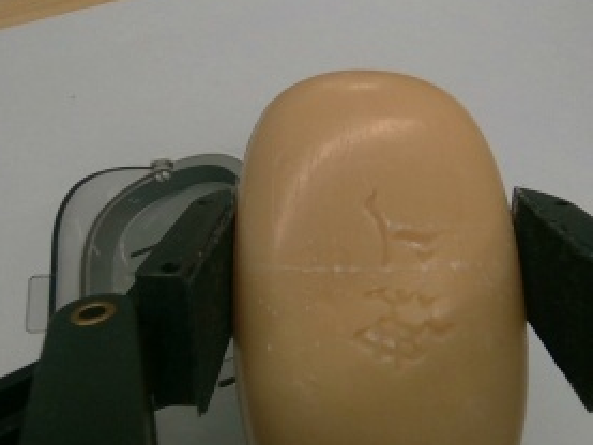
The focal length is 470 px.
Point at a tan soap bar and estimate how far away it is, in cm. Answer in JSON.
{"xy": [379, 324], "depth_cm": 7.9}
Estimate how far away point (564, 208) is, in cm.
9.0
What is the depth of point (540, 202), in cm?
9.3
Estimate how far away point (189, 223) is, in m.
0.09
